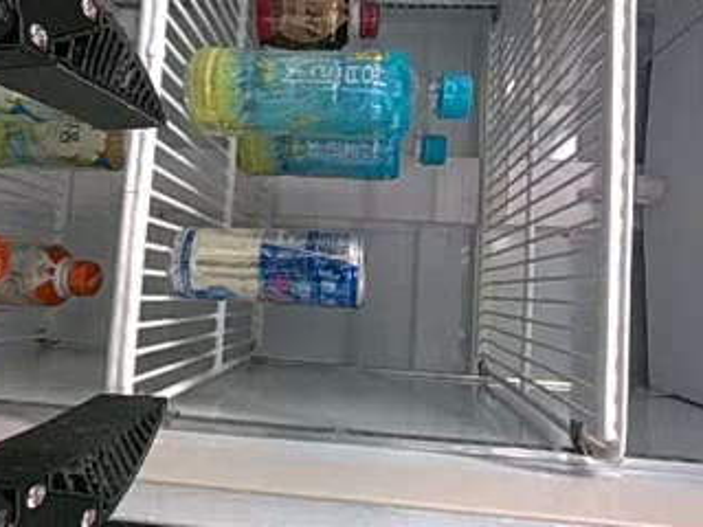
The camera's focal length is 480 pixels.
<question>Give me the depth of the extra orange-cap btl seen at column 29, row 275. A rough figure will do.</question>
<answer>46 centimeters</answer>
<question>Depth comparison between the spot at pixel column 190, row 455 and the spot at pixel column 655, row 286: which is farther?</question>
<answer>The spot at pixel column 655, row 286</answer>
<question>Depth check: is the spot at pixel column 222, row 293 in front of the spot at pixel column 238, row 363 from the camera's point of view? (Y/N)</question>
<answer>Y</answer>
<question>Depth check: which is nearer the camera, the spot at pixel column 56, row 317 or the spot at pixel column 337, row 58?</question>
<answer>The spot at pixel column 337, row 58</answer>
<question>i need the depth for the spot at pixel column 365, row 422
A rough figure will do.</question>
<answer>35 centimeters</answer>
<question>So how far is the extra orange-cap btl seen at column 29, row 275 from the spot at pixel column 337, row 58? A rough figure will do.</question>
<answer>37 centimeters</answer>
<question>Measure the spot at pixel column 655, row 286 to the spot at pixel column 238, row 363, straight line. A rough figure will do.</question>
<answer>49 centimeters</answer>
